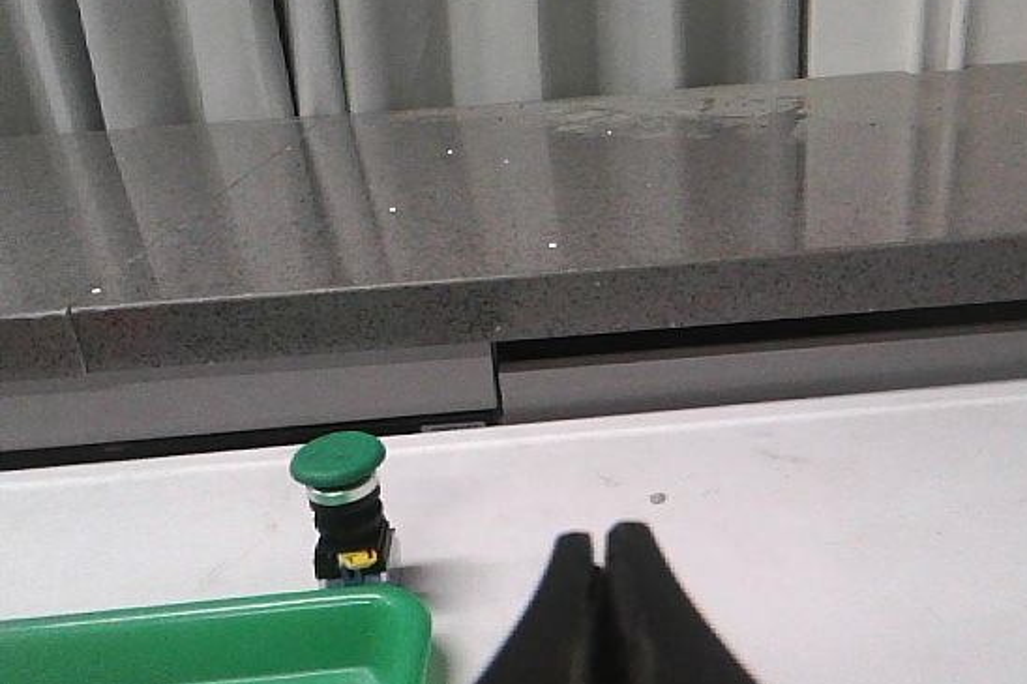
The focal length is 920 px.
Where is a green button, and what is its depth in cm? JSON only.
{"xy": [343, 460], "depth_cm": 38.4}
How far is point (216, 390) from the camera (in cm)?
54.6
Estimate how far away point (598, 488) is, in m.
0.493
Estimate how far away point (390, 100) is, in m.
1.122
